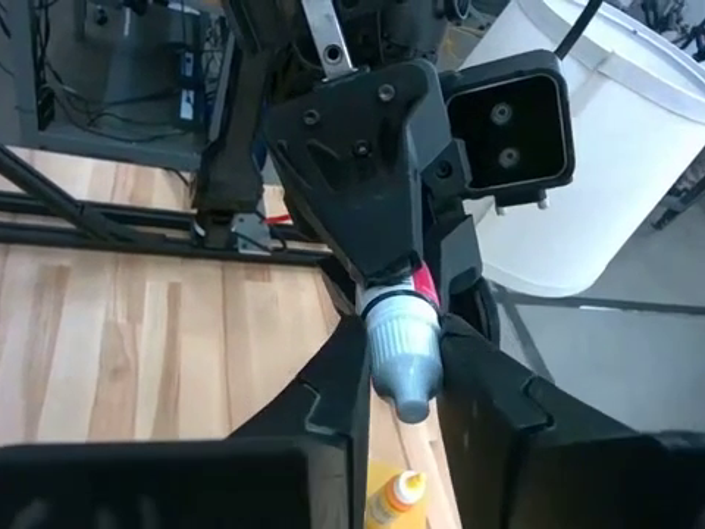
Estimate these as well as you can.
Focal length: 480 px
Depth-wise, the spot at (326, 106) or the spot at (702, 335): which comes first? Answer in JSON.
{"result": "spot at (326, 106)"}
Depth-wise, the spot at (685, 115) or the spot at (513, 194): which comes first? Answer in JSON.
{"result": "spot at (513, 194)"}
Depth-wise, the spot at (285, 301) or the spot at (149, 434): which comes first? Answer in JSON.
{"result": "spot at (149, 434)"}
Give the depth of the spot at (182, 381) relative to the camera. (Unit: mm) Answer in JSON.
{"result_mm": 560}
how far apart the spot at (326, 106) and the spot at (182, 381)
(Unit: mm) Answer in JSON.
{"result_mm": 493}
